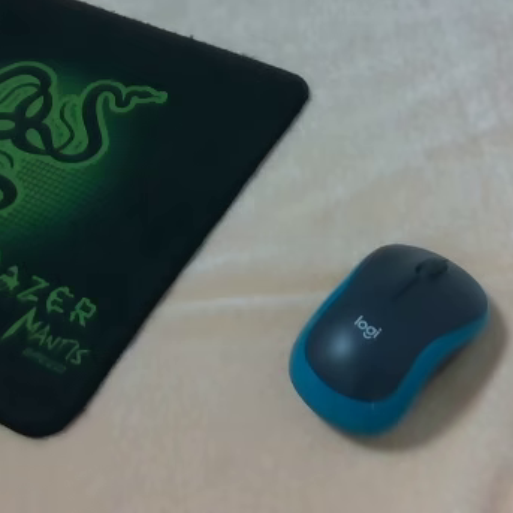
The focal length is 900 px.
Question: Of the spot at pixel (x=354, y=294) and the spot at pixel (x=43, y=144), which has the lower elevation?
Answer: spot at pixel (x=43, y=144)

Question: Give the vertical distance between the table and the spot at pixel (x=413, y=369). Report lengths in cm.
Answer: 3.1

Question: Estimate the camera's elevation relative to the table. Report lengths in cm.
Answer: 36.4

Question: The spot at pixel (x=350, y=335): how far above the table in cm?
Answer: 3.7

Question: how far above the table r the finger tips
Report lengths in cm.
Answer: 25.5

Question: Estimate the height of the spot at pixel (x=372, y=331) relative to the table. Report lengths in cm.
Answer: 3.9

